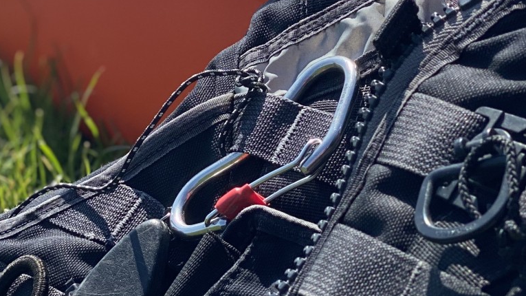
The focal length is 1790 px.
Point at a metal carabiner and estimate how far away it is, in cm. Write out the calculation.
Position in the image: (292, 166)
Opposite edges: (179, 233), (355, 81)
Size in pixels = √((355 − 179)² + (233 − 81)²) = 233 px
Actual size ≈ 10.0 cm
Depth = focal length × actual size / size in pixels = 1790 × 10.0 / 233 = 76.8 cm
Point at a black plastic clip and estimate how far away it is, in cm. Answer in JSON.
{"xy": [483, 173], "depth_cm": 71.0}
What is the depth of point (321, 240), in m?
0.732
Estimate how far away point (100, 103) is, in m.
1.145
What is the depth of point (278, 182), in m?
0.768
